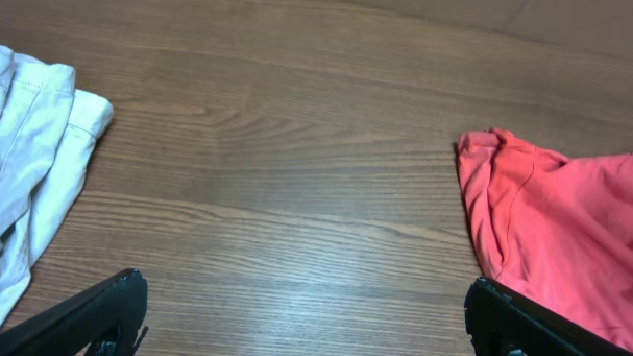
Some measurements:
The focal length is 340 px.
Input: Can you see if the fabric @ column 42, row 120 is left of the fingertips? Answer in JSON.
Output: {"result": true}
Input: How far forward along the tool axis does the fabric @ column 42, row 120 sit relative to the gripper's fingertips in mm? Answer in JSON.
Output: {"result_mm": 224}
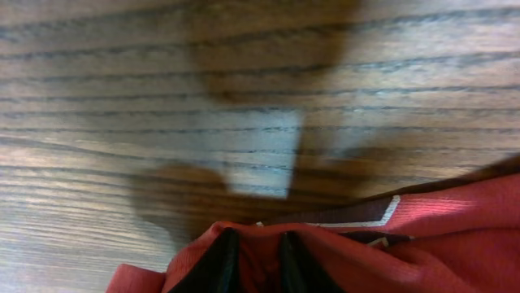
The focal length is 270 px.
Input: Can you see if the coral cloth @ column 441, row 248 is left of the fingertips? Answer in JSON.
Output: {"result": false}
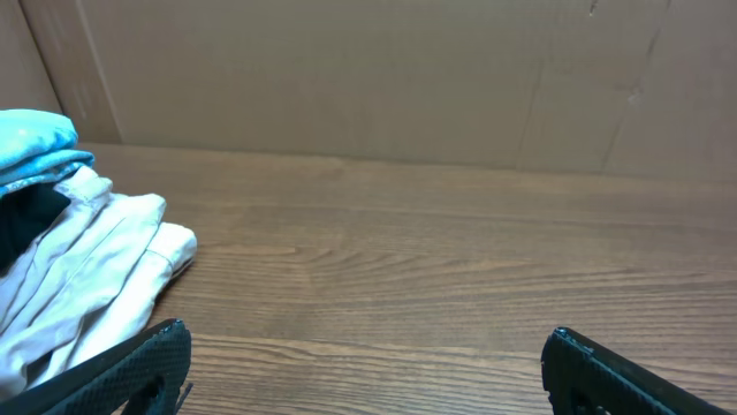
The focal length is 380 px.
Input: Can you see if the fabric @ column 39, row 159 is left of the fingertips? Answer in JSON.
Output: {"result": true}
